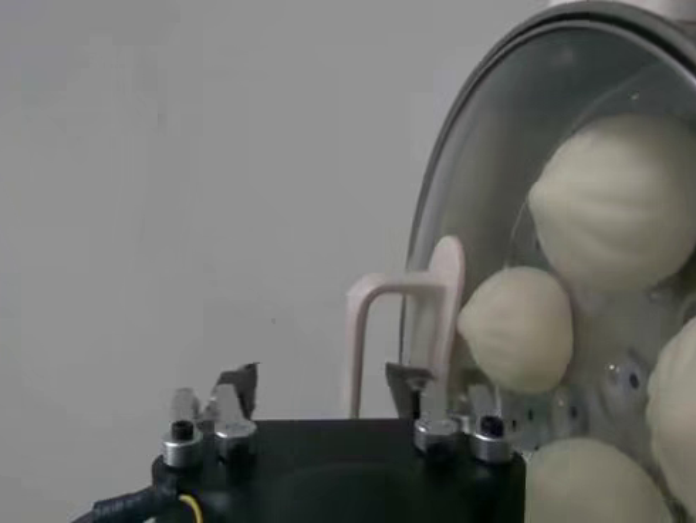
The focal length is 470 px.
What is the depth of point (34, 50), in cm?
50.5
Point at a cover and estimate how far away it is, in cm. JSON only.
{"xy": [507, 185], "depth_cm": 29.1}
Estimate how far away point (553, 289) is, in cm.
26.0
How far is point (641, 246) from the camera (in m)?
0.181
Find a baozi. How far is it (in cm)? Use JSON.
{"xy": [618, 182], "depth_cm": 18.1}
